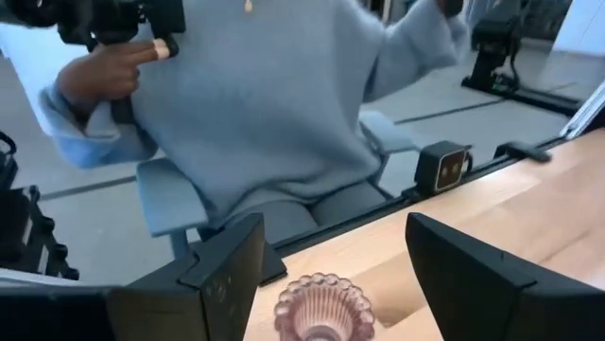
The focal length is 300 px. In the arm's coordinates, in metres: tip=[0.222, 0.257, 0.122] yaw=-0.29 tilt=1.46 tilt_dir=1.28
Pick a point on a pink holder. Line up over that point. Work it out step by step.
Pink holder: pixel (321, 308)
Spot straight below the gripper: (328, 290)
Error right in the image ≈ -0.001 m
Error up in the image ≈ -0.006 m
Image right, in the arm's axes = (cos(yaw), sin(yaw)) = (cos(-0.29), sin(-0.29)) = (0.958, -0.286)
Image up, in the arm's axes = (-sin(yaw), cos(yaw)) = (0.286, 0.958)
Move = error right × image right + error up × image up = -0.001 × (0.958, -0.286) + (-0.006) × (0.286, 0.958) = (-0.003, -0.005) m
Target = tip + move = (0.222, 0.257) + (-0.003, -0.005) = (0.219, 0.252) m
Distance to move = √((-0.003)² + (-0.005)²) = 0.006 m
Lined up before moving (within 0.02 m)? 0.006 < 0.02, so yes
